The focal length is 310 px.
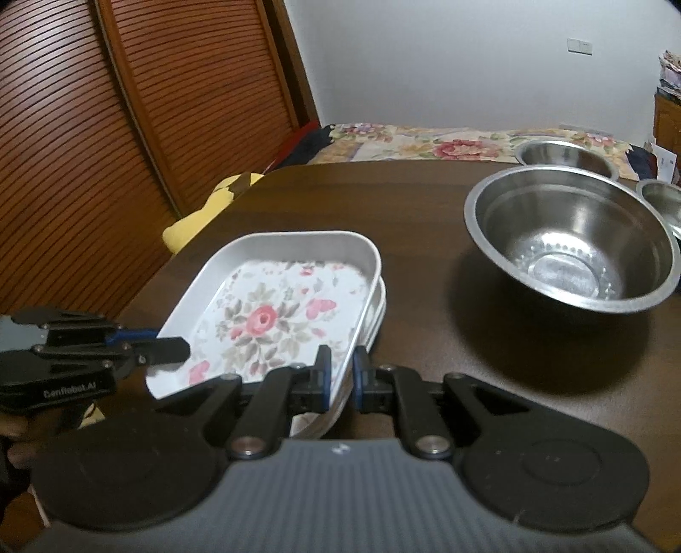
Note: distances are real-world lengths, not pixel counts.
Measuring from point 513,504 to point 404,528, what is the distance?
20mm

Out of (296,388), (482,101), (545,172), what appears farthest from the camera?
(482,101)

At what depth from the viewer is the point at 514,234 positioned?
24.1cm

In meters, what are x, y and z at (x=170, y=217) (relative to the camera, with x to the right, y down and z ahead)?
(-0.536, -0.196, 0.865)

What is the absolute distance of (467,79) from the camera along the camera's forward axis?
1.617 meters

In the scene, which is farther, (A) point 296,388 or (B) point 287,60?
(B) point 287,60

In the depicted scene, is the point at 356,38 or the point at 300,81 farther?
the point at 356,38

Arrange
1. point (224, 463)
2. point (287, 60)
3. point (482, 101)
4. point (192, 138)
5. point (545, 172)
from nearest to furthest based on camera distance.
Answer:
point (224, 463)
point (545, 172)
point (192, 138)
point (287, 60)
point (482, 101)

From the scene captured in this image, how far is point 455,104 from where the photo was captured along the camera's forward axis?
177.4cm

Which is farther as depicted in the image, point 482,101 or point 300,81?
point 482,101

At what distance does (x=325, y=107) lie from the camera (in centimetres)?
218.3

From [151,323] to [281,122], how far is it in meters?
1.162

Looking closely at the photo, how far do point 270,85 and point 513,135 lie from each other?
1.062m

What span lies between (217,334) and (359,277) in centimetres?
9.8

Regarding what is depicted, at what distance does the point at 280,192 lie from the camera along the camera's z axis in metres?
0.456

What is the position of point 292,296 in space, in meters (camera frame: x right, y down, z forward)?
(-0.031, 0.010, 0.192)

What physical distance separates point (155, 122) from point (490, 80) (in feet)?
6.190

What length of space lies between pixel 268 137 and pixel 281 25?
0.542 m

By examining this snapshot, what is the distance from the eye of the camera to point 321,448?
2.26 inches

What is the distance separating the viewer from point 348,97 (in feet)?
6.736

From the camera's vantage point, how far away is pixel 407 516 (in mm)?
40

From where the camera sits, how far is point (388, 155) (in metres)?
1.139

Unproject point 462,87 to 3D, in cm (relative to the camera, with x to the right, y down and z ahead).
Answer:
(77.8, -125.6, 166.7)
